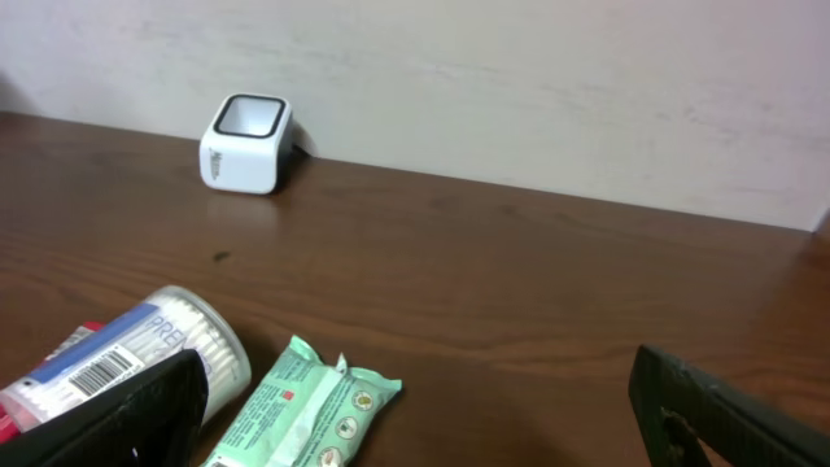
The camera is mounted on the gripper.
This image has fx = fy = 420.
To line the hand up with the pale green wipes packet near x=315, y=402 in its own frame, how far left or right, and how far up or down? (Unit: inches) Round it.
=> left 2 in and down 5 in
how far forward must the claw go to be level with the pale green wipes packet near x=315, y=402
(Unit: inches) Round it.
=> approx. 4 in
